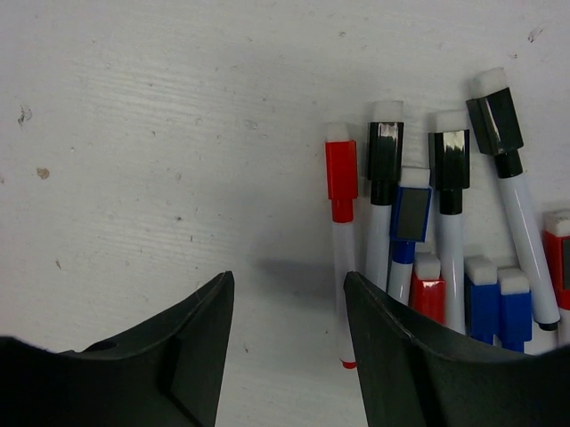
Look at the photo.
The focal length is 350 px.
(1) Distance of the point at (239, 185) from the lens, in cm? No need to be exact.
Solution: About 16 centimetres from the camera.
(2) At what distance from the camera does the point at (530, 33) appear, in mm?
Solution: Looks like 130 millimetres.
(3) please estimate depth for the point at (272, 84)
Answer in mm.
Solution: The point at (272, 84) sits about 146 millimetres away.
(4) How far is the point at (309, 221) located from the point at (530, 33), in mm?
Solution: It's about 112 millimetres.
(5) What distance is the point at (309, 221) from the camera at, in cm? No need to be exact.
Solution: The depth is 16 centimetres.
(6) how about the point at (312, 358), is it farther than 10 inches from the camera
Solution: Nope.
